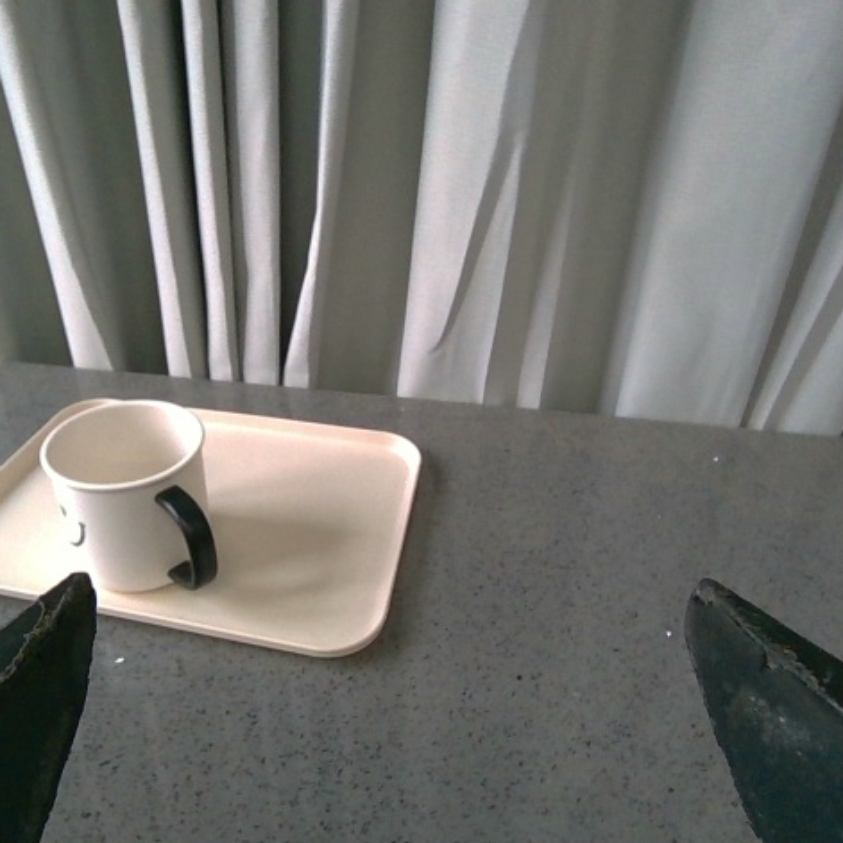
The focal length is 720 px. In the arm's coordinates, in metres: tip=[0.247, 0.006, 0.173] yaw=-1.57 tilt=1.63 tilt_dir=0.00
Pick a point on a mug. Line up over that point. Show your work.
Mug: pixel (124, 466)
Spot straight below the gripper: below the picture
Gap right in the picture ≈ -0.144 m
Gap up in the picture ≈ 0.319 m
Picture right, in the arm's axes = (cos(yaw), sin(yaw)) = (cos(-1.57), sin(-1.57)) = (0.001, -1.000)
Picture up, in the arm's axes = (-sin(yaw), cos(yaw)) = (1.000, 0.001)
Move = gap right * picture right + gap up * picture up = -0.144 * (0.001, -1.000) + 0.319 * (1.000, 0.001) = (0.319, 0.144) m
Target = tip + move = (0.247, 0.006) + (0.319, 0.144) = (0.566, 0.150) m
Distance to move = sqrt(0.319^2 + 0.144^2) = 0.350 m
Lined up before moving (within 0.02 m)? 0.350 >= 0.02, so no
